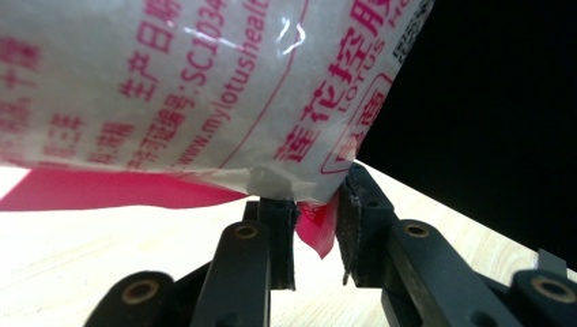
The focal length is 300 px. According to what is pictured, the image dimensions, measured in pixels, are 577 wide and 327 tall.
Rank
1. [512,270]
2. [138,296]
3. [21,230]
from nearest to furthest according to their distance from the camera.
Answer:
[138,296] < [21,230] < [512,270]

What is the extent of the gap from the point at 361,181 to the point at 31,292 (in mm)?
161

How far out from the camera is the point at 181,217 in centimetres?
20.8

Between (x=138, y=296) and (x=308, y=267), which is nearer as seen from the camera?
(x=138, y=296)

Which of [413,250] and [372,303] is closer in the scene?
[413,250]

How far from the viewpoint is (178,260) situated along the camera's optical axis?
0.17 m

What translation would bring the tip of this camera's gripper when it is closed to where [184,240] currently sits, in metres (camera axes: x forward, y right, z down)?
(0.076, -0.076, 0.042)

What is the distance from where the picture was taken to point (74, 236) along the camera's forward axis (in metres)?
0.17

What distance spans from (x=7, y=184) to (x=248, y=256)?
0.734 feet

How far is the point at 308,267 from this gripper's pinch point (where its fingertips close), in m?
0.10

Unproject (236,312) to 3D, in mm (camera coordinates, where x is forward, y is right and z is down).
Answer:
(48, -9, 24)

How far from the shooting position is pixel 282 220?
78 millimetres

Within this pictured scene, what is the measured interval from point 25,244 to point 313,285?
0.16 meters

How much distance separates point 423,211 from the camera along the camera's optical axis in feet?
0.96

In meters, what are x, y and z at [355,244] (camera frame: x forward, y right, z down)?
(0.076, 0.017, 0.021)

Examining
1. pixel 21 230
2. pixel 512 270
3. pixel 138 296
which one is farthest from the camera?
pixel 512 270

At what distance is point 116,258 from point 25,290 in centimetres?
3.9

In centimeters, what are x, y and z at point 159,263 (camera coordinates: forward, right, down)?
(16.9, -7.4, 5.7)

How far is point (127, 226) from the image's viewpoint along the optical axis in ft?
0.62

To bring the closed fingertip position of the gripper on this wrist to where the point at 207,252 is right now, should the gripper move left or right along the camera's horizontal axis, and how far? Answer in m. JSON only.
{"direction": "left", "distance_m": 0.060}

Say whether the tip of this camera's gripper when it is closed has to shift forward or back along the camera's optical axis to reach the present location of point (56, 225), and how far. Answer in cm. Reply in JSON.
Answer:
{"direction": "forward", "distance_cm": 6.2}

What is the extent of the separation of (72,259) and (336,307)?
14.9cm

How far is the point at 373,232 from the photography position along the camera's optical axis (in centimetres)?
7.5

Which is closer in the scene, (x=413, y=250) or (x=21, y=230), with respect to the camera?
(x=413, y=250)

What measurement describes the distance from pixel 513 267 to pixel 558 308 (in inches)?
9.79

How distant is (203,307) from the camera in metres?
0.05

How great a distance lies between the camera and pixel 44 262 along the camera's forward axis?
0.15 meters
